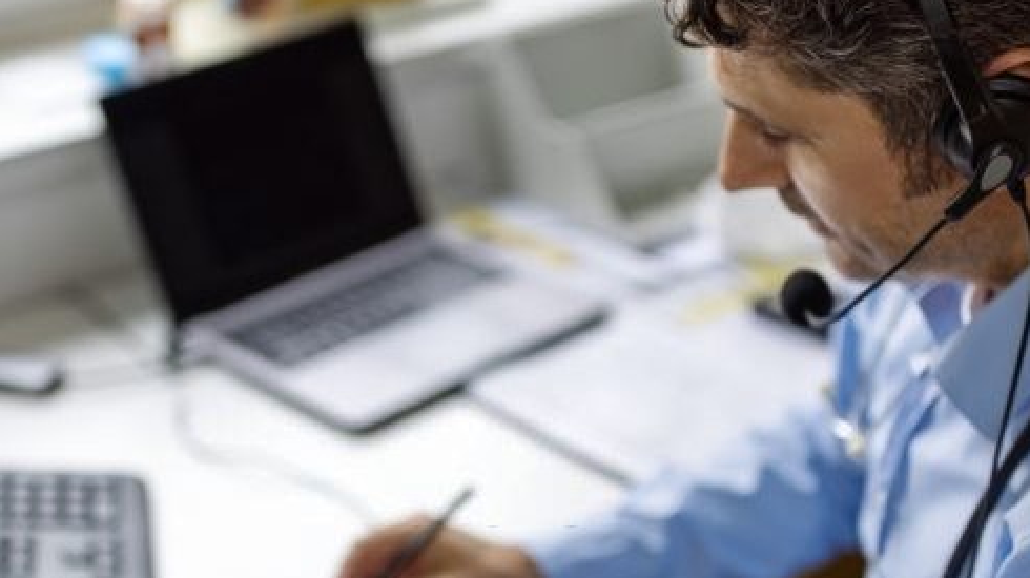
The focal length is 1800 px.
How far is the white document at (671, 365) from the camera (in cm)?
155.1
